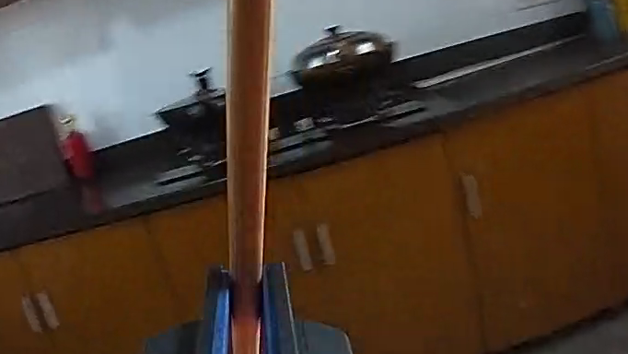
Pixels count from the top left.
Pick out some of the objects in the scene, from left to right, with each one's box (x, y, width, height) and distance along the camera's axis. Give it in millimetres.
red bottle: [59, 115, 36, 67]; 1897 mm
gas stove: [157, 82, 270, 103]; 1552 mm
black cooking pot: [157, 69, 135, 90]; 1537 mm
black cooking pot: [291, 26, 103, 62]; 1510 mm

